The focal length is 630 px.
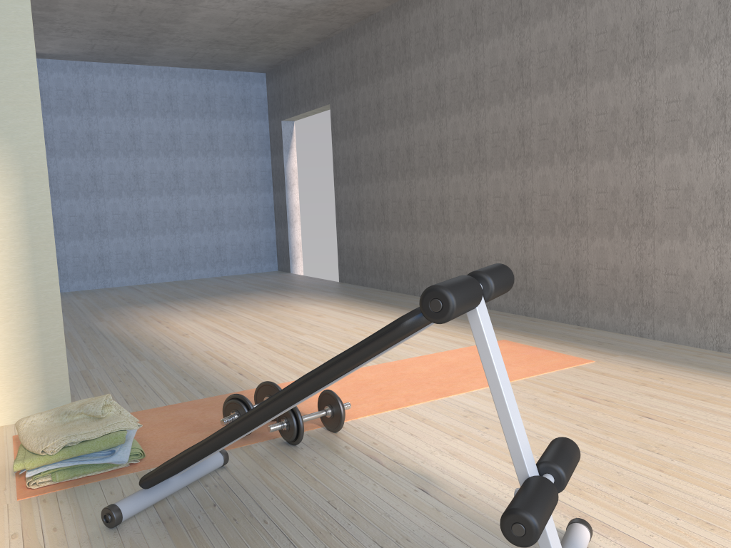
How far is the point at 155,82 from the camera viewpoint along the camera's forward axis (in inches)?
318

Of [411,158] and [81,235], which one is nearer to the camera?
[411,158]

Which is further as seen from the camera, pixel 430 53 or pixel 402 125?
pixel 402 125

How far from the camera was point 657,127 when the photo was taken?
12.3 ft

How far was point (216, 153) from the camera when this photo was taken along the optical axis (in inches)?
336

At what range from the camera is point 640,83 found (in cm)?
380

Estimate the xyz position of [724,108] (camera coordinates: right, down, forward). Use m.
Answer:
(1.92, -0.88, 3.38)

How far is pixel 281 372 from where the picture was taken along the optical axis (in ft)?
11.6

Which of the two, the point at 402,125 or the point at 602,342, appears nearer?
the point at 602,342

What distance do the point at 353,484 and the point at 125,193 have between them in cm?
683

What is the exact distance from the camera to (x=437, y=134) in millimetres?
5561

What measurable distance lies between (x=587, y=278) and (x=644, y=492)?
2516mm

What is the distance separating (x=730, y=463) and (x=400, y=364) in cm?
178

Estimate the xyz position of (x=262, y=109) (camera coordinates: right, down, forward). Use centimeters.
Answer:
(-143, -229, 881)

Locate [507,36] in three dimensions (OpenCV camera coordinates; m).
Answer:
(1.06, -1.77, 4.71)

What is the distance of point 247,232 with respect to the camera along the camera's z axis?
29.0 feet

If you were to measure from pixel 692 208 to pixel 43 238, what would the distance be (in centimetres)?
340

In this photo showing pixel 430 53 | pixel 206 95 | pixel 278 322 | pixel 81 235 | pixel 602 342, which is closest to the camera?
pixel 602 342

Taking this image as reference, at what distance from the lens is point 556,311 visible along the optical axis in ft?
15.0

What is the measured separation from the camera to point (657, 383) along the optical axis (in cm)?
302

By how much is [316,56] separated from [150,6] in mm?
2194

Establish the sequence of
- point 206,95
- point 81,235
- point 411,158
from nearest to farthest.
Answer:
1. point 411,158
2. point 81,235
3. point 206,95

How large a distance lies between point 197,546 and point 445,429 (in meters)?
1.13
